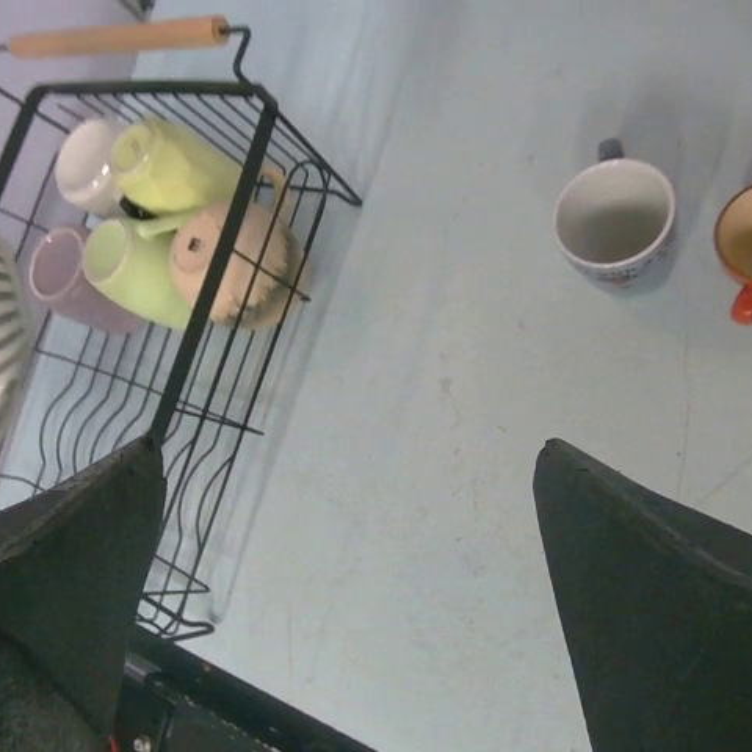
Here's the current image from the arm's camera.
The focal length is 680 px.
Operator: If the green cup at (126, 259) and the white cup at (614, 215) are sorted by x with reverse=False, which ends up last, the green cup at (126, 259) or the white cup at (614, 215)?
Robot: the white cup
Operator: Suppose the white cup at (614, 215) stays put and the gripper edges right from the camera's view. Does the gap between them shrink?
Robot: yes
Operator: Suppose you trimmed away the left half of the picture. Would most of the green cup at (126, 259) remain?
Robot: no
